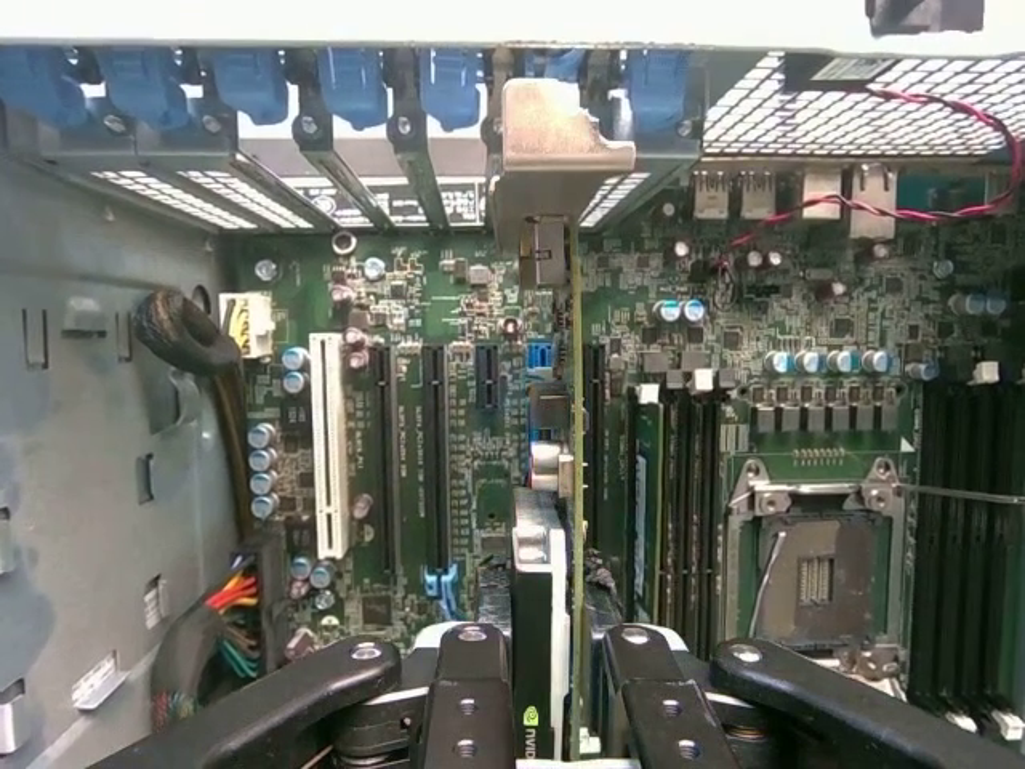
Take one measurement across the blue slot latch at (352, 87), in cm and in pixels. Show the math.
Real span ~ 1.2 cm
Edges: (324, 92), (383, 83)
Span in the image = sqrt((383 - 324)**2 + (92 - 83)**2) = 60 px
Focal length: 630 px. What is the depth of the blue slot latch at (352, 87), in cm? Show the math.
Distance from the camera = focal length * real span / span in the image = 630 * 1.2 / 60 = 12.6 cm
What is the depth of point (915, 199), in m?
0.24
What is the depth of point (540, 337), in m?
0.25
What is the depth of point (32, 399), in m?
0.14
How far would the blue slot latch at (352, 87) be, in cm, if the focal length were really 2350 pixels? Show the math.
Distance from the camera = focal length * real span / span in the image = 2350 * 1.2 / 60 = 47.0 cm
